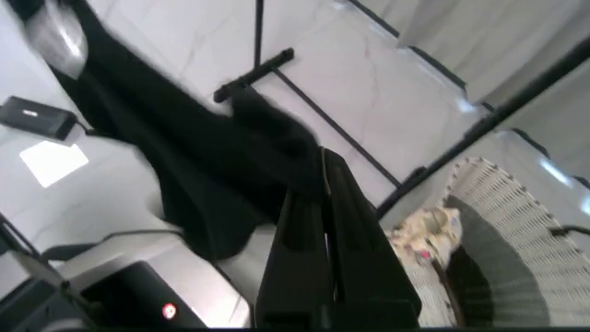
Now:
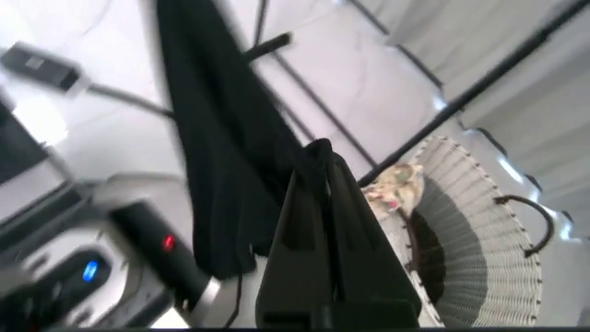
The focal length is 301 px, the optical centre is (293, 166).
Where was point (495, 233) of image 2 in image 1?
[555, 270]
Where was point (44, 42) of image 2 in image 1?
[40, 91]
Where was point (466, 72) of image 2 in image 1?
[492, 68]
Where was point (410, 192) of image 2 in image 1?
[446, 240]
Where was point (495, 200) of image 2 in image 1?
[551, 231]
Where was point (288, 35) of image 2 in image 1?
[290, 50]
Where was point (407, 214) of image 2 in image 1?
[443, 267]
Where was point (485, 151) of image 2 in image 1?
[522, 154]
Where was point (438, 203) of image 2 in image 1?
[477, 231]
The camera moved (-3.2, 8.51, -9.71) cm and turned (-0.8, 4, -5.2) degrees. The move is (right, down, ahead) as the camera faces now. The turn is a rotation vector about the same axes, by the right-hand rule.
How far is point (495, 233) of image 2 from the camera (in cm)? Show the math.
Match in image 1: (555, 270)
Lens distortion: small
Without the rotation = (555, 270) rotated by (0.8, -4, 5.2) degrees = (510, 281)
Shift in y = 281 - 233 = 48 px
Pixels from centre = 281 - 166 = 115 px
Depth = (focal length * move down - pixels from centre * move ahead) / shift = (301 * 8.51 - 115 * (-9.71)) / 48 = (2561.51 - (-1116.65)) / 48 = 3678.16 / 48 = 76.6 cm
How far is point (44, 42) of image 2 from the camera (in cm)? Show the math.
Match in image 1: (40, 91)
Lens distortion: small
Without the rotation = (40, 91) rotated by (0.8, -4, 5.2) degrees = (9, 56)
Shift in x = 9 - 44 = -35 px
Pixels from centre = 9 - 293 = -284 px
Depth = (focal length * move right - pixels from centre * move ahead) / shift = (301 * (-3.2) - (-284) * (-9.71)) / (-35) = (-963.2 - 2757.64) / (-35) = -3720.84 / (-35) = 106.3 cm
